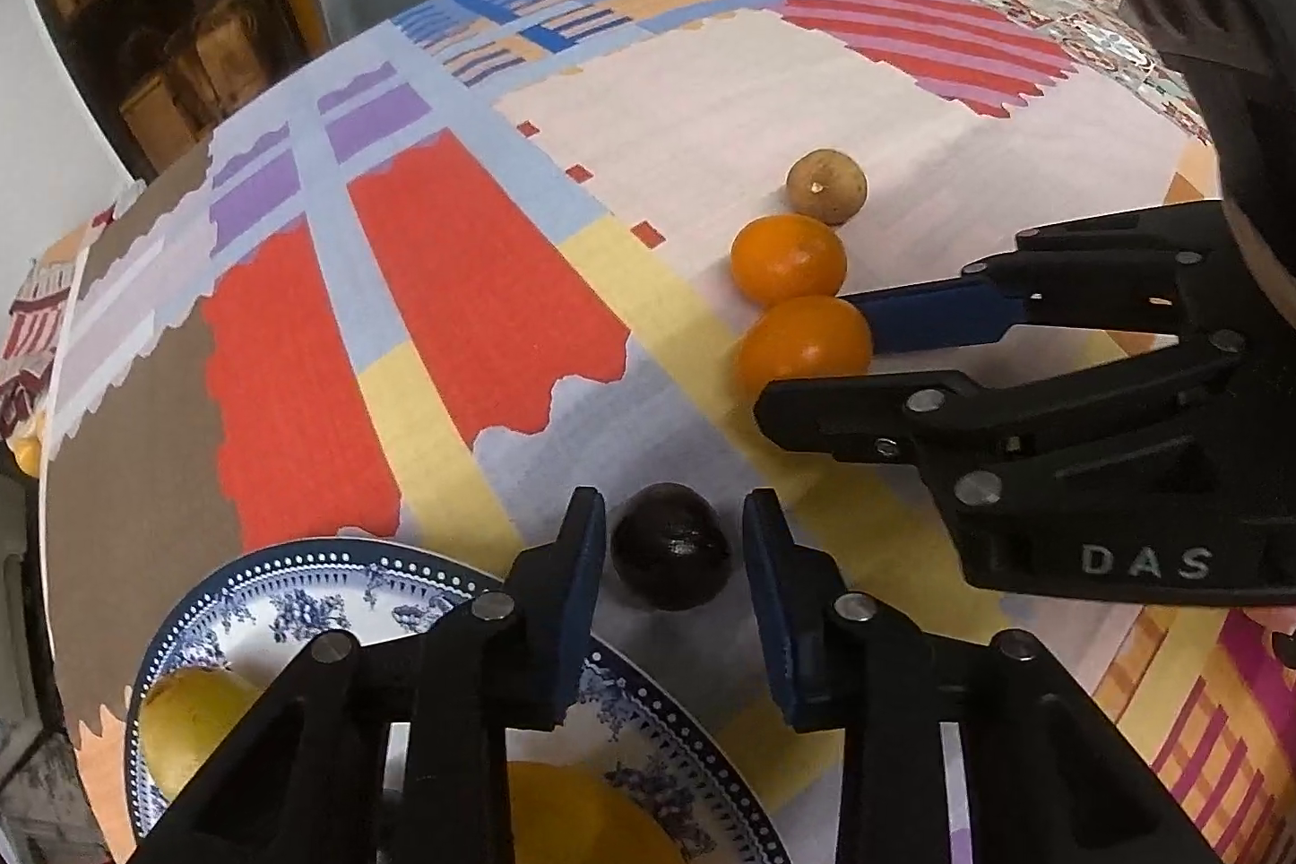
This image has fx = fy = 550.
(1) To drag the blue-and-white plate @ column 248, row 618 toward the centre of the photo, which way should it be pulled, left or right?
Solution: Right
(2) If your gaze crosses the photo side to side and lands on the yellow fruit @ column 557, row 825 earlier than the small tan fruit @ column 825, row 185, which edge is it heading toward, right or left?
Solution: Right
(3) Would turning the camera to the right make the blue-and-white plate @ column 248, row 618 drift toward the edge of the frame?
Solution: Yes
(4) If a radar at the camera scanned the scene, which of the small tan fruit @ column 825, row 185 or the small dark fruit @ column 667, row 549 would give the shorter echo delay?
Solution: The small dark fruit
